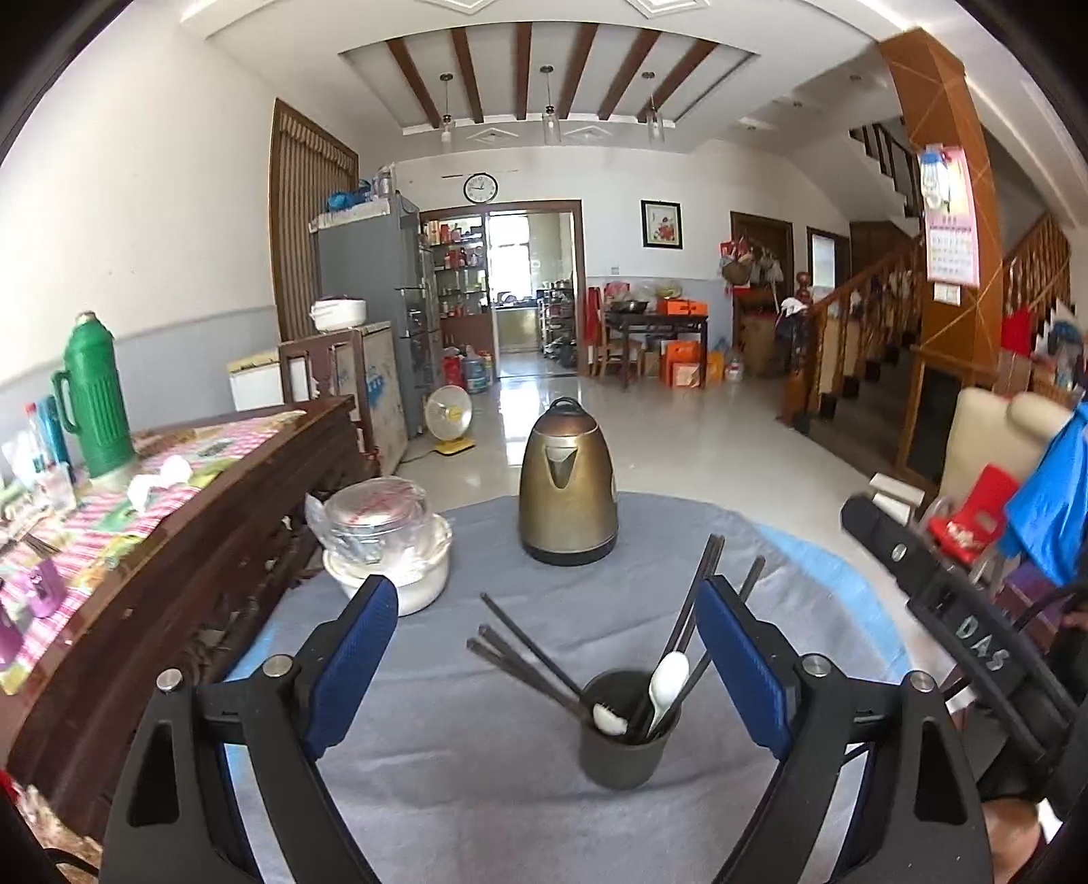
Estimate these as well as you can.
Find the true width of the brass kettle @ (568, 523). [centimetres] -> 13
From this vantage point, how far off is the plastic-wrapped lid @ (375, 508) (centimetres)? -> 47
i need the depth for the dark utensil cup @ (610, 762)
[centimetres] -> 26
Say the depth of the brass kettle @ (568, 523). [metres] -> 0.58
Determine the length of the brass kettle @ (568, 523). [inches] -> 10
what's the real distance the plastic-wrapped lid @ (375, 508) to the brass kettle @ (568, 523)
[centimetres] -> 26
